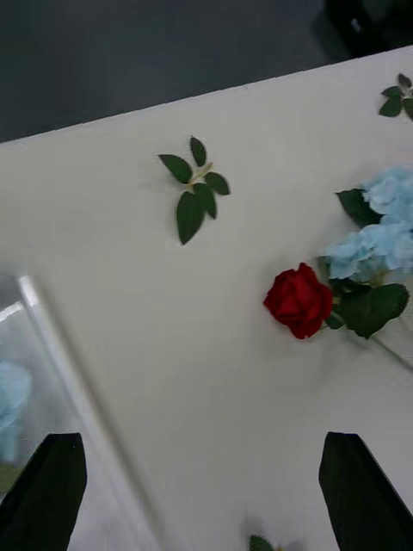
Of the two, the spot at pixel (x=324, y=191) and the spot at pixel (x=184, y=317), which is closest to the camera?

spot at pixel (x=184, y=317)

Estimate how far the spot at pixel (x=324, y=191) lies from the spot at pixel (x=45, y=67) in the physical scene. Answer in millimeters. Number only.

1382

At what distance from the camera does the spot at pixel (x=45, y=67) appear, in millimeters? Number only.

1376

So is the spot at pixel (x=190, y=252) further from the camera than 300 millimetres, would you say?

Yes

